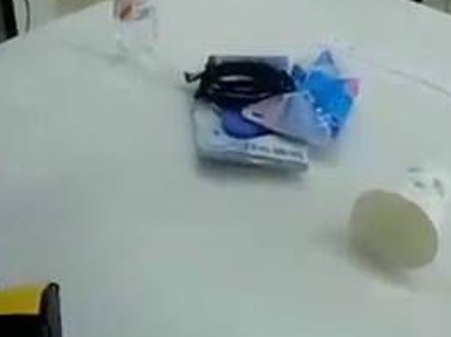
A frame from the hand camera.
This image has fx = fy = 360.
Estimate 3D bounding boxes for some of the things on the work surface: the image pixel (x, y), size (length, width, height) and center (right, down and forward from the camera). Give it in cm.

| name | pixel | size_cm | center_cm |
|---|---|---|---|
| white paper cup | [398, 228] | [7.2, 6.7, 6.3] | [13.5, 3.9, 26.5] |

